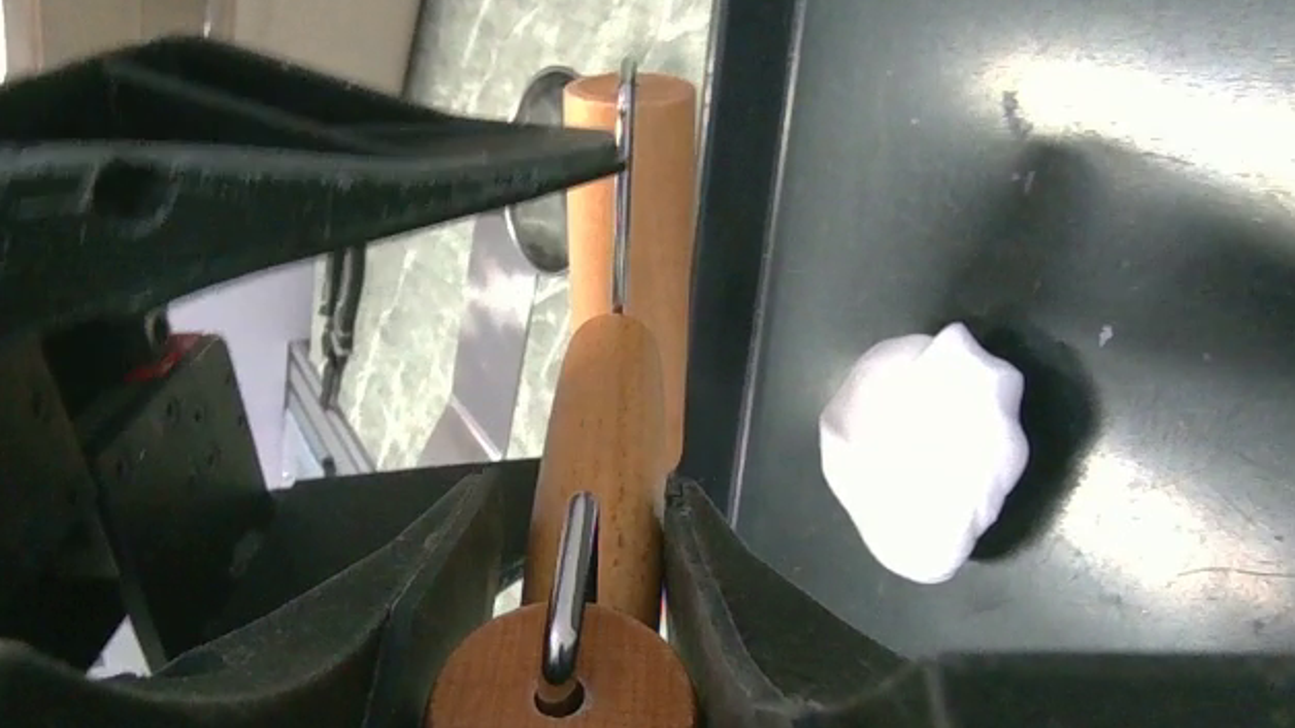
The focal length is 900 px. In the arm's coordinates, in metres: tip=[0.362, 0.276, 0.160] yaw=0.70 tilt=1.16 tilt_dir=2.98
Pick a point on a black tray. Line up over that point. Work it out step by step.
Black tray: at (1091, 112)
Going straight down, the gripper lands at: (579, 493)
Error right in the picture ≈ 0.003 m
Error up in the picture ≈ 0.077 m
Picture right, in the arm's axes = (cos(yaw), sin(yaw)) = (cos(0.70), sin(0.70)) = (0.765, 0.644)
Picture up, in the arm's axes = (-sin(yaw), cos(yaw)) = (-0.644, 0.765)
Move = error right * picture right + error up * picture up = 0.003 * (0.765, 0.644) + 0.077 * (-0.644, 0.765) = (-0.047, 0.061) m
New position = tip + move = (0.362, 0.276) + (-0.047, 0.061) = (0.315, 0.337) m
Length of the move = sqrt((-0.047)^2 + 0.061^2) = 0.077 m
Already lined up (within 0.02 m)? 0.077 >= 0.02, so no
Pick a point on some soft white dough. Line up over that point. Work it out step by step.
Soft white dough: at (922, 442)
Going straight down, the gripper lands at: (579, 493)
Error right in the picture ≈ -0.025 m, ignoring height (the point only appears right of the landing spot because of the viewpoint)
Error up in the picture ≈ -0.006 m, ignoring height (the point only appears above the landing spot because of the viewpoint)
Picture right, in the arm's axes = (cos(yaw), sin(yaw)) = (cos(0.70), sin(0.70)) = (0.765, 0.644)
Picture up, in the arm's axes = (-sin(yaw), cos(yaw)) = (-0.644, 0.765)
Move = error right * picture right + error up * picture up = -0.025 * (0.765, 0.644) + (-0.006) * (-0.644, 0.765) = (-0.015, -0.021) m
New position = tip + move = (0.362, 0.276) + (-0.015, -0.021) = (0.347, 0.255) m
Length of the move = sqrt((-0.015)^2 + (-0.021)^2) = 0.026 m
Already lined up (within 0.02 m)? 0.026 >= 0.02, so no
